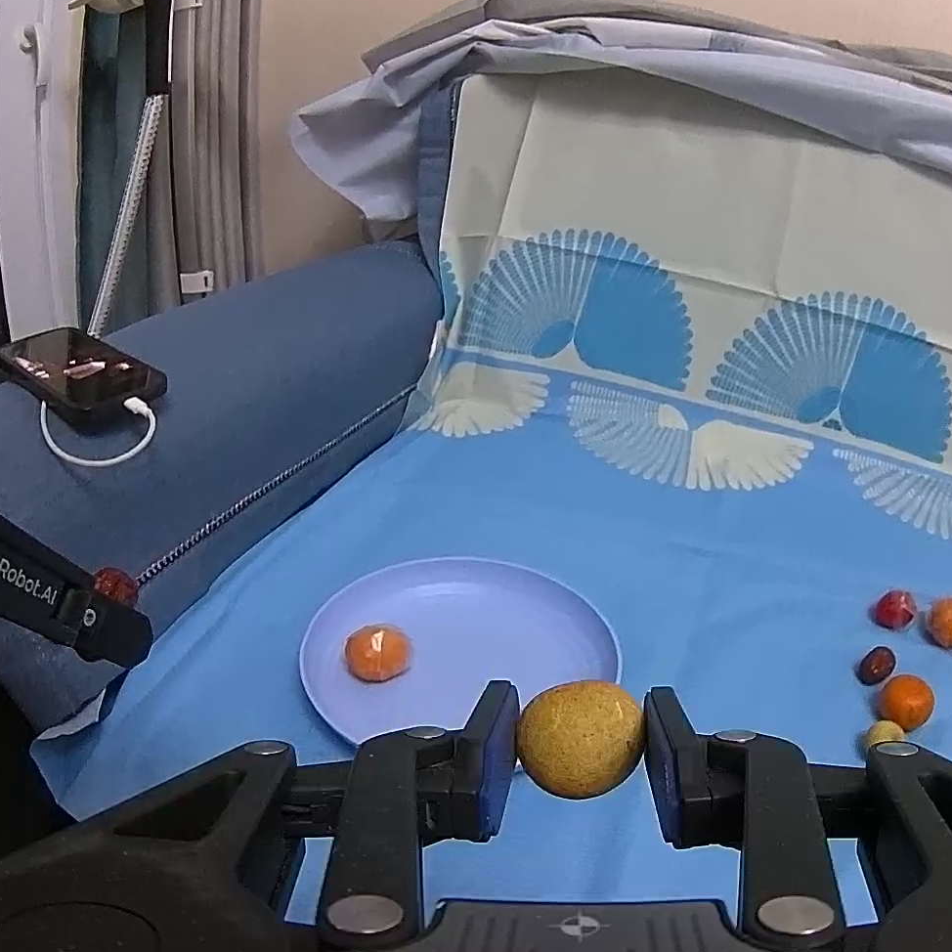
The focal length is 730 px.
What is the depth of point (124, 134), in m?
0.733
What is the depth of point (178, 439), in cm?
44.5
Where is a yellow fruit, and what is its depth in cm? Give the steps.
Pixel: (582, 737)
Edges: (581, 681), (581, 799)
Apparent size = 799 - 681 = 118 px
True size ≈ 2.1 cm
Distance = focal length * true size / apparent size = 730 * 2.1 / 118 = 13.0 cm
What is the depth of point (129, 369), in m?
0.422
